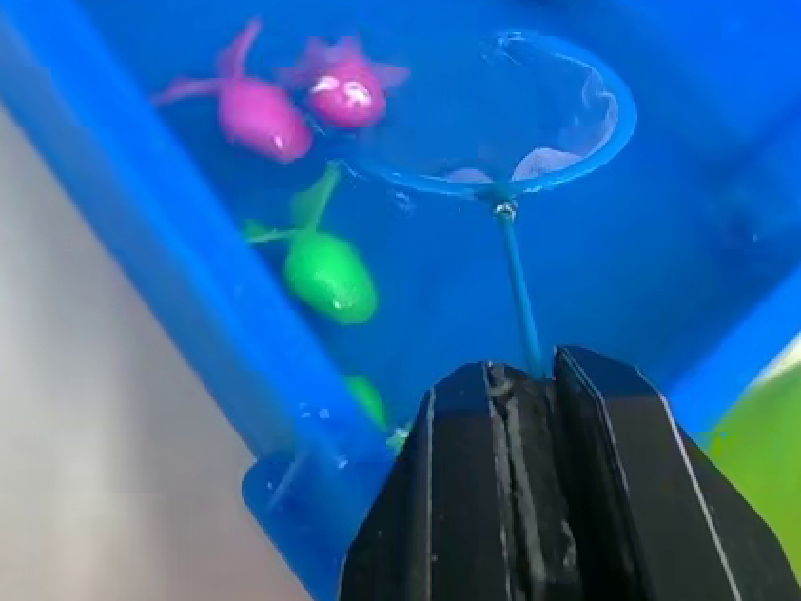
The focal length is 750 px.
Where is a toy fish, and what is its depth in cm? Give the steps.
Position in the image: (345, 82)
Edge pixels: (301, 58), (385, 107)
Size in the image = sqrt((385 - 301)^2 + (107 - 58)^2) = 97 px
Real size ≈ 2.7 cm
Depth = focal length * real size / size in the image = 750 * 2.7 / 97 = 20.9 cm
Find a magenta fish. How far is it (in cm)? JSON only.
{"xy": [259, 116], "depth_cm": 18.5}
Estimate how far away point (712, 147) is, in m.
0.26
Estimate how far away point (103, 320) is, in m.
0.18
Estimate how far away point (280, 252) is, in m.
0.19
